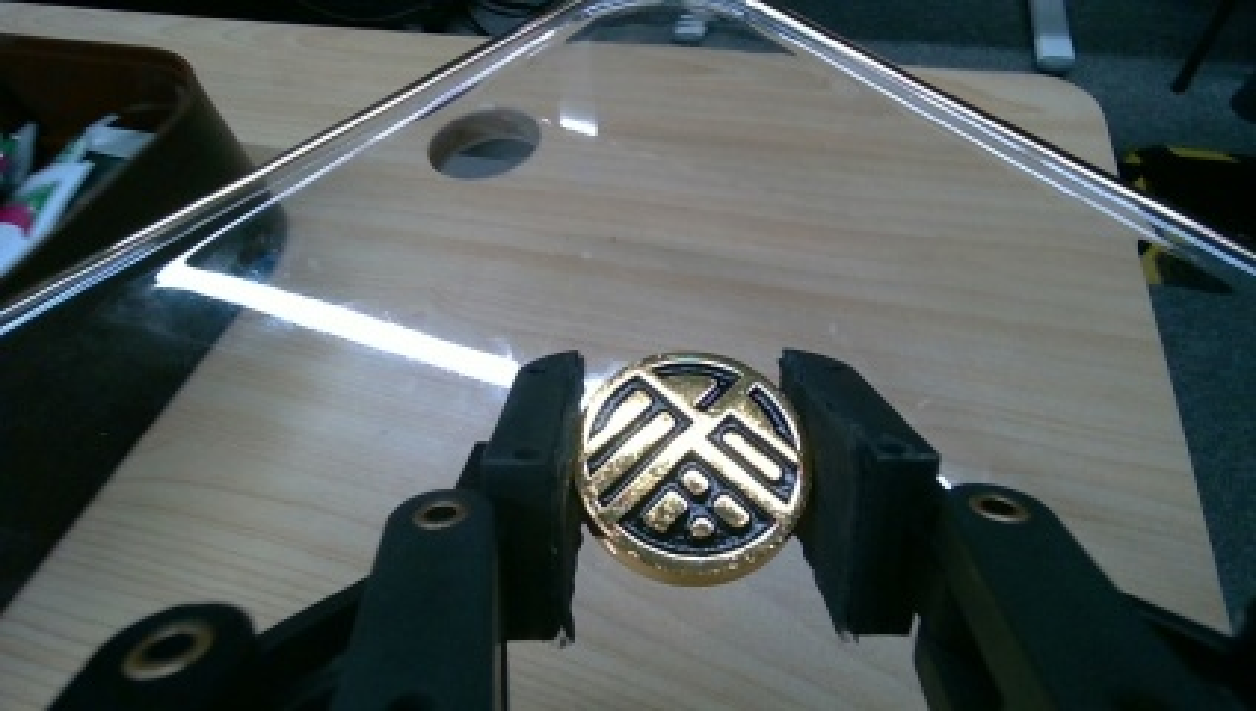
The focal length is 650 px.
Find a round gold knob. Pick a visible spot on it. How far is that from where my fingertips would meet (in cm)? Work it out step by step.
Where the fingertips would meet: at (677, 392), depth ≈ 11.2 cm
Round gold knob: at (691, 478), depth ≈ 8.4 cm
Ahead = object depth - fingertip depth = 8.4 - 11.2 = -2.8 cm
Right of the fingertips ≈ 0.0 cm
Down from the fingertips ≈ 0.9 cm
Distance = √(ahead² + right² + down²) = √((-2.8)² + 0.0² + 0.9²) = 2.9 cm
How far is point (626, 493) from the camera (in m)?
0.083
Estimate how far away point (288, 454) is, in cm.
19.9
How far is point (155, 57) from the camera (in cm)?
22.1
